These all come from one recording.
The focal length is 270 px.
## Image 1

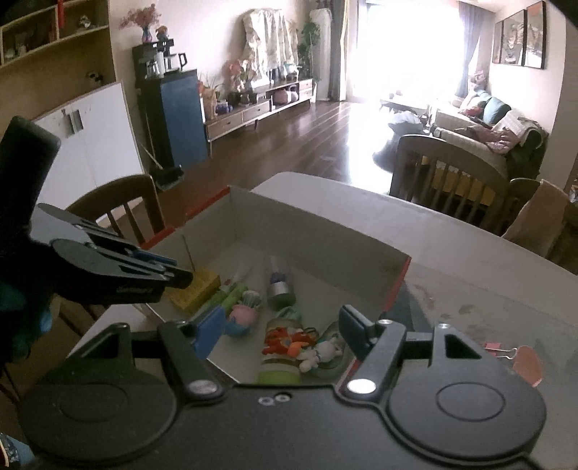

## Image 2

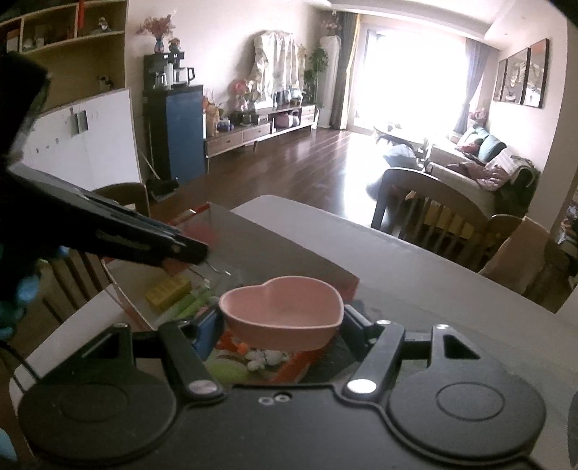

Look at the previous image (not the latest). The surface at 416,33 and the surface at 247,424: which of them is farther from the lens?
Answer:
The surface at 416,33.
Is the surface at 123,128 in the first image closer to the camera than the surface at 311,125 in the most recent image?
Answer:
Yes.
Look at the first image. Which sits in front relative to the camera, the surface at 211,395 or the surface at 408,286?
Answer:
The surface at 211,395.
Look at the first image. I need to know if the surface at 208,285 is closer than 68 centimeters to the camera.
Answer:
Yes.
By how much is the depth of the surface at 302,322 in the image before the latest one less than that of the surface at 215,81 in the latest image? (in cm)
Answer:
218.5 centimeters.
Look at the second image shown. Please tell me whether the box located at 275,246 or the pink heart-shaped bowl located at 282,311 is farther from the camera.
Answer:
The box.
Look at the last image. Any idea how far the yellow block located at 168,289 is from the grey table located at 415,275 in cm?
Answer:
45.9 centimeters.
